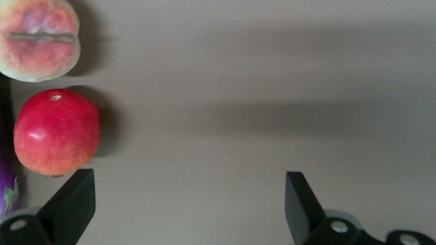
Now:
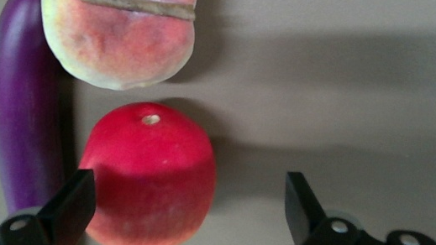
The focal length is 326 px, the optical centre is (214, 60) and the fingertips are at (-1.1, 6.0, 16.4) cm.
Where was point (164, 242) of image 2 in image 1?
[65, 163]
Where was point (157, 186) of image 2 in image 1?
[58, 132]
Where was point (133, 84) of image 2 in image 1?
[42, 78]
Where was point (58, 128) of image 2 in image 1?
[0, 110]
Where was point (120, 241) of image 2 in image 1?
[39, 163]
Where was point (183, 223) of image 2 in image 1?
[76, 152]
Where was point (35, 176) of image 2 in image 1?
out of view
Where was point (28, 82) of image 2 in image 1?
out of view
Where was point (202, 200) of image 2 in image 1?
[88, 140]
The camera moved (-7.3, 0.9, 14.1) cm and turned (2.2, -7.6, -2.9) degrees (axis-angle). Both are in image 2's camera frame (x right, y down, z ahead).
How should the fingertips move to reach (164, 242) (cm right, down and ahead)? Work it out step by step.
In image 1: (65, 163)
Lens distortion: small
Without the rotation = (65, 163) rotated by (-2.2, 7.6, 2.9) degrees = (108, 165)
Disparity in y = 165 - 242 = -77 px
Pixels from centre = 165 - 60 = 105 px
Depth = (focal length · move down - pixels from centre · move ahead) / disparity = (326 · 0.9 - 105 · 14.1) / (-77) = (293.4 - 1480.5) / (-77) = -1187.1 / (-77) = 15.4 cm
Right of the camera = (x - centre x) · depth / focal length = (164 - 214) · 15.4 / 326 = -2.4 cm
Down from the camera = (y - centre y) · depth / focal length = (242 - 60) · 15.4 / 326 = 8.6 cm
Offset = (right, down, depth) - fingertips = (-2.4, 8.6, 15.4) - (-1.1, 6.0, 16.4) = (-1.3, 2.6, -1.0) cm
Between the fingers? no
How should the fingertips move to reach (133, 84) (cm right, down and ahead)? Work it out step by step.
In image 1: (42, 78)
Lens distortion: too large to triangulate
Depth ≈ 15.3 cm
Right of the camera = (x - centre x) · depth / focal length = (133 - 214) · 15.3 / 326 = -3.8 cm
Down from the camera = (y - centre y) · depth / focal length = (84 - 60) · 15.3 / 326 = 1.1 cm
Offset = (right, down, depth) - fingertips = (-3.8, 1.1, 15.3) - (-1.1, 6.0, 16.4) = (-2.7, -4.9, -1.1) cm
Between the fingers? no
